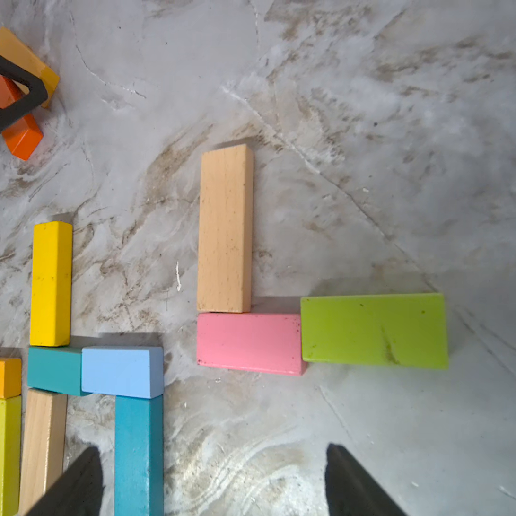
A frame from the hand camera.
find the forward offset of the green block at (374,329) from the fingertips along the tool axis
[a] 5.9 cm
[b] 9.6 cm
a
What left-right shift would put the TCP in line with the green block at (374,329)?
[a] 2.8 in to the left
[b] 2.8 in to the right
b
